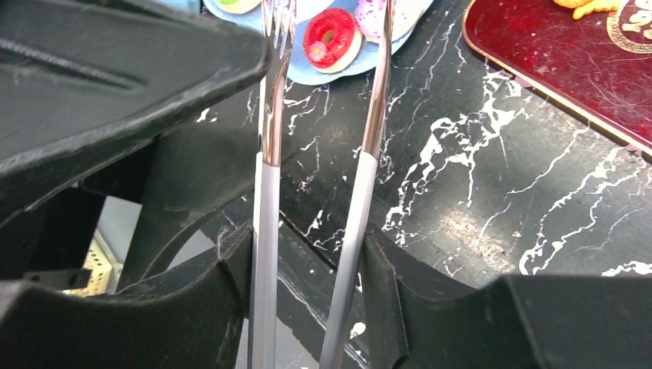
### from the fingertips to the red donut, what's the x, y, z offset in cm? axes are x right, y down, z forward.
[1.3, -18.4, 20.2]

